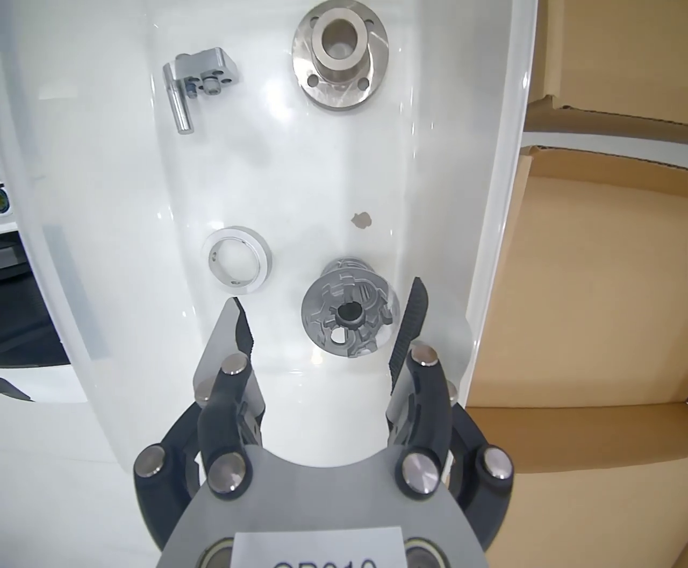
<question>Before I do anything, I need to know how wide the toothed hub is. (in centimeters) Return JSON.</question>
<answer>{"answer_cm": 5.9}</answer>
<question>How distant is the tray seen at (x=500, y=161) from the toothed hub seen at (x=349, y=323) in centimeters? Return JSON.</question>
<answer>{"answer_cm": 11.0}</answer>
<question>Along the viewing direction, how far away is the toothed hub in centimeters? Return JSON.</question>
<answer>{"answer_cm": 15.7}</answer>
